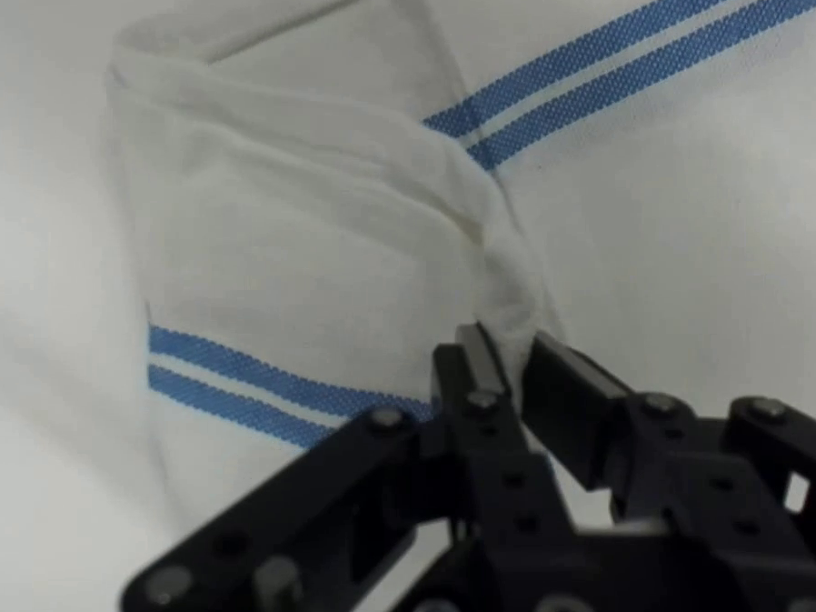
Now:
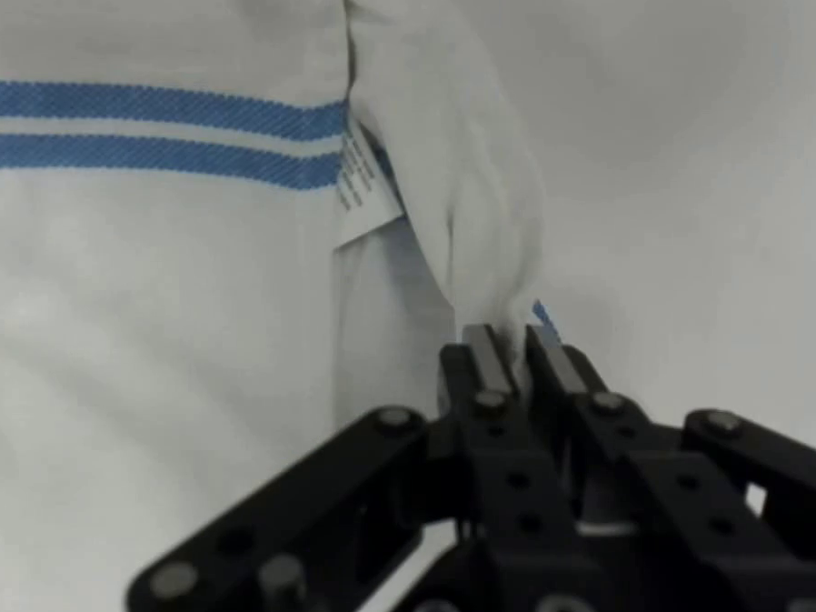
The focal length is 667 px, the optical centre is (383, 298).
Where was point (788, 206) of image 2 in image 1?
out of view
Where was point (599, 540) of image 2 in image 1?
on the gripper
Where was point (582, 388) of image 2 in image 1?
on the gripper
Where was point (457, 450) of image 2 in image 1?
on the gripper
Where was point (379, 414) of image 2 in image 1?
on the gripper
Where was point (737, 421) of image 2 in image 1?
on the gripper
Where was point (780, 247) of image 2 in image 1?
out of view
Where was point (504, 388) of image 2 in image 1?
on the gripper
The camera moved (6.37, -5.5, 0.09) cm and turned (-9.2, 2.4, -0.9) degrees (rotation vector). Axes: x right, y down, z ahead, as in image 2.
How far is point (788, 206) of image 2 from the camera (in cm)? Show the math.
Same point in image 1: out of view, so can't triangulate
Estimated depth ≈ 23.0 cm
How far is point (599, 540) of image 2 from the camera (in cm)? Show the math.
Same point in image 1: it moves with the camera, so can't triangulate
Estimated depth ≈ 9.6 cm
